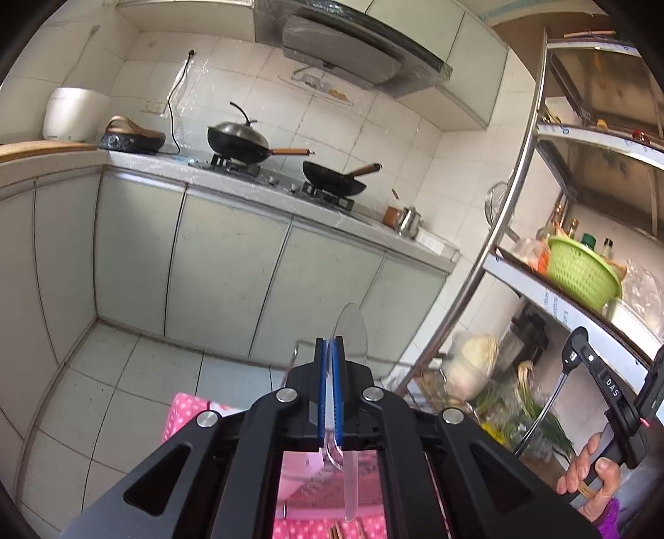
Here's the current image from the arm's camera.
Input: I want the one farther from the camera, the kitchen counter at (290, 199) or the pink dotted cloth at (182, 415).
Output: kitchen counter
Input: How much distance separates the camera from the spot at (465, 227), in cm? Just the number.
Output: 109.1
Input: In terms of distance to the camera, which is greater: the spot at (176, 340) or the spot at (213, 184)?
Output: spot at (176, 340)
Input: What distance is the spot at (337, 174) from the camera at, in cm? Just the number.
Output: 97.8
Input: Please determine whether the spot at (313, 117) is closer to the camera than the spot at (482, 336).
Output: no
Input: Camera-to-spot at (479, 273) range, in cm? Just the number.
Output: 54.8
